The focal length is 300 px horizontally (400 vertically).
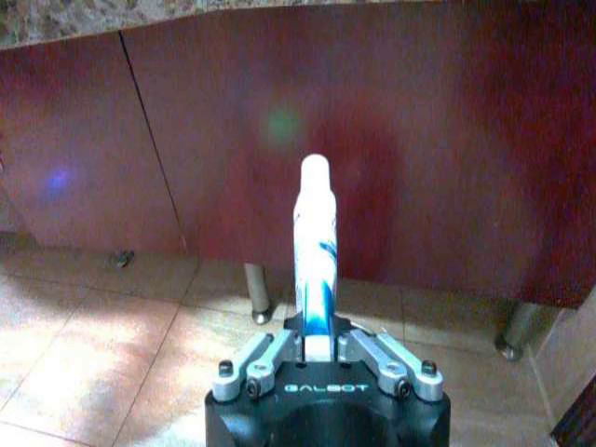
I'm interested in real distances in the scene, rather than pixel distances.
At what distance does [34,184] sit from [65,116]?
203 mm

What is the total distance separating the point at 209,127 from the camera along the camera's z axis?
0.51m

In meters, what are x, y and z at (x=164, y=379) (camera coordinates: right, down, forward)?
(-0.329, 0.270, 0.730)

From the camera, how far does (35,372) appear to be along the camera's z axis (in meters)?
0.77

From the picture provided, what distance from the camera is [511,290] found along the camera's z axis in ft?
1.73

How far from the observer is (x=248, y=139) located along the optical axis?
50.3cm

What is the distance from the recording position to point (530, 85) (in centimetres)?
37.9

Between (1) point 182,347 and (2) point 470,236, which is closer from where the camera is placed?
(2) point 470,236

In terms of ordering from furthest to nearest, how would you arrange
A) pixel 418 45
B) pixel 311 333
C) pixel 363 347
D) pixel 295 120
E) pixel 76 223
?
1. pixel 76 223
2. pixel 295 120
3. pixel 418 45
4. pixel 311 333
5. pixel 363 347

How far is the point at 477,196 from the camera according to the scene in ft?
1.51

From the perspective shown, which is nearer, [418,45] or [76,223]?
[418,45]

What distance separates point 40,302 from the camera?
90.5 cm

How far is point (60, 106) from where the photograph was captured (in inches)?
21.87

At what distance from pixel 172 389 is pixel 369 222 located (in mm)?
547

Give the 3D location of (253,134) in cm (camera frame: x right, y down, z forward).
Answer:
(-7.7, -11.9, 49.8)

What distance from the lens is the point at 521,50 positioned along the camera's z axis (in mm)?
365

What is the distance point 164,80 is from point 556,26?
0.53 m

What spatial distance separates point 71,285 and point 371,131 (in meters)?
0.97

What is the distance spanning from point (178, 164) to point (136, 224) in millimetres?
185

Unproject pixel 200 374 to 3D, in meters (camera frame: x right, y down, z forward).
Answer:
(-0.241, 0.261, 0.730)

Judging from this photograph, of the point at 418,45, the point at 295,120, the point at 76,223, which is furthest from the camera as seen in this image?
the point at 76,223

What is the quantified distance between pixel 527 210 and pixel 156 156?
0.62 m

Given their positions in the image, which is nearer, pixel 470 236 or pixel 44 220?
pixel 470 236
